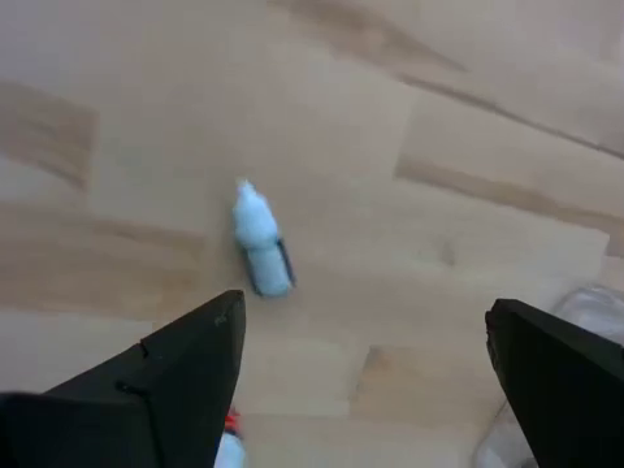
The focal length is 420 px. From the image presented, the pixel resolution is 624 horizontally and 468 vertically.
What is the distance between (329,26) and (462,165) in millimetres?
93

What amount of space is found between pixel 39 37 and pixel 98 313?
11.0cm

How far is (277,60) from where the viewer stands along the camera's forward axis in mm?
179

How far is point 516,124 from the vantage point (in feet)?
0.70

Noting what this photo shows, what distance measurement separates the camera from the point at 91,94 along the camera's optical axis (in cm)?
16.6

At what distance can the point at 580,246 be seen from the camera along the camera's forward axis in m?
0.24

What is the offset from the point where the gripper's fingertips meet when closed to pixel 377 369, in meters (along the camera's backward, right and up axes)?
(-0.118, 0.020, -0.054)

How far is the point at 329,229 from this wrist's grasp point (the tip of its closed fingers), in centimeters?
9.6

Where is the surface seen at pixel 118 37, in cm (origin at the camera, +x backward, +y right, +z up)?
(-16.4, -7.3, 7.5)

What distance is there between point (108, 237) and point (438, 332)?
17.3cm

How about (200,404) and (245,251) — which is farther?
(245,251)

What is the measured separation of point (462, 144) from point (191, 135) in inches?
5.10

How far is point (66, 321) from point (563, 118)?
0.861 ft

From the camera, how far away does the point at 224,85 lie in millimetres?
176

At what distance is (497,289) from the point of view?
23.5cm

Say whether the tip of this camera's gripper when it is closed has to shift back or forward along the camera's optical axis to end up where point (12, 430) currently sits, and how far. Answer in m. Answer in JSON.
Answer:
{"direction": "back", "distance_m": 0.073}

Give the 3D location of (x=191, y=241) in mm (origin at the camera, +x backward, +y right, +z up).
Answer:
(-187, -52, -3)

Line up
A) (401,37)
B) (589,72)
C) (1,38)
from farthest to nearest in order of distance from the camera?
(589,72), (401,37), (1,38)

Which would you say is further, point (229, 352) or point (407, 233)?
point (407, 233)

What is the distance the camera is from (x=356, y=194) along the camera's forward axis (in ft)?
0.66

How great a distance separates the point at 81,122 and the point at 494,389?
0.851 ft

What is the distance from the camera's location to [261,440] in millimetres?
219

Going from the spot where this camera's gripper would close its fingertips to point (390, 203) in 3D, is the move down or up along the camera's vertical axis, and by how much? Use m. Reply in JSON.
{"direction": "up", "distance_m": 0.035}

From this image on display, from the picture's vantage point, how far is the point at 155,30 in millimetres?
166

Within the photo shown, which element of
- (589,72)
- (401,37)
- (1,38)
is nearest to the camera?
(1,38)

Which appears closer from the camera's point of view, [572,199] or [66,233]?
[66,233]

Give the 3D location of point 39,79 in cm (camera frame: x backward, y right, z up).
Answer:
(-16.1, -10.1, 5.7)
